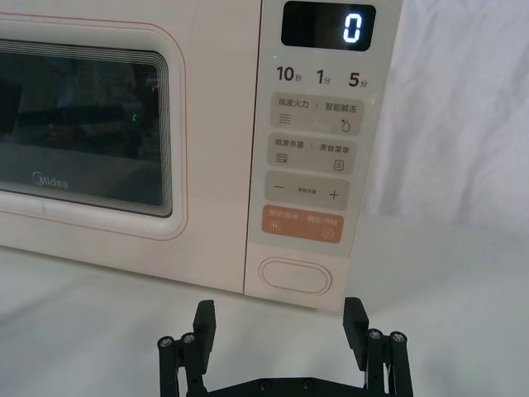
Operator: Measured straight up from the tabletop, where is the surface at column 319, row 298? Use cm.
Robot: 2.4 centimeters
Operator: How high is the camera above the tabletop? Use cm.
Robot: 19.9 centimeters
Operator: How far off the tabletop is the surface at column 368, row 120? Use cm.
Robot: 16.8 centimeters
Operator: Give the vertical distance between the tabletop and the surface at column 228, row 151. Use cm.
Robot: 13.5 centimeters
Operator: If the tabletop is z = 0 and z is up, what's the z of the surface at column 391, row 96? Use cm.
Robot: 16.2 centimeters
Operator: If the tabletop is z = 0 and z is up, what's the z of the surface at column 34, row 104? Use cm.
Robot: 15.0 centimeters
